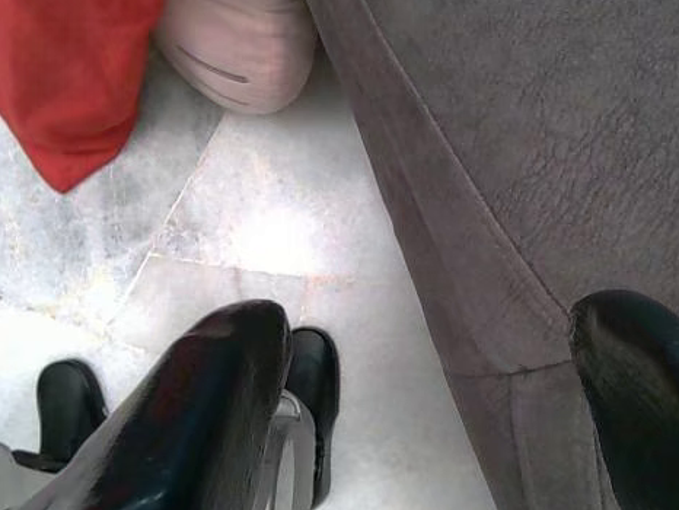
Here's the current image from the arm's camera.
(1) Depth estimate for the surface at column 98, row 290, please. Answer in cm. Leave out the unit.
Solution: 68.5
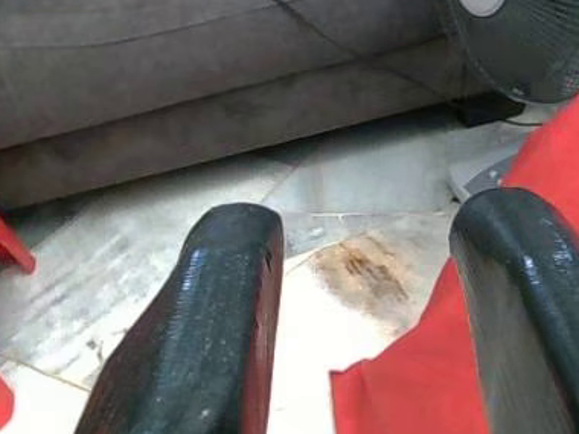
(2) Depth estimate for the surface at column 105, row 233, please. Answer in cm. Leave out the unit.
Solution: 104.0
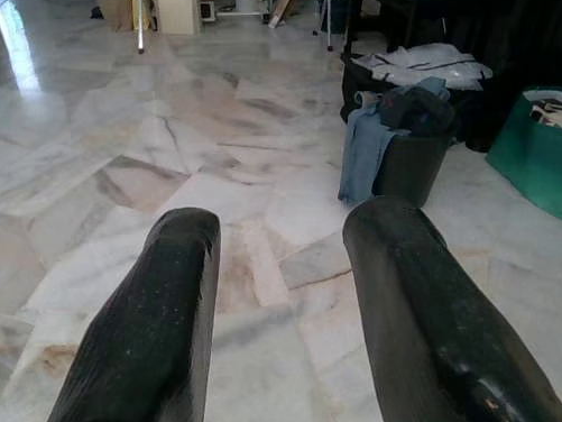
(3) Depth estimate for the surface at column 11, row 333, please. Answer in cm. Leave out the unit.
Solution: 96.5
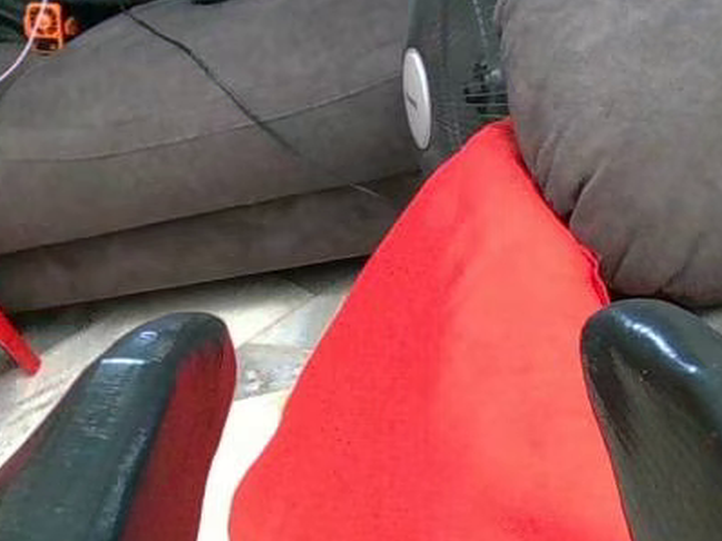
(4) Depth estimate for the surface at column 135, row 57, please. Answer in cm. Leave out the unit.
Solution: 99.4
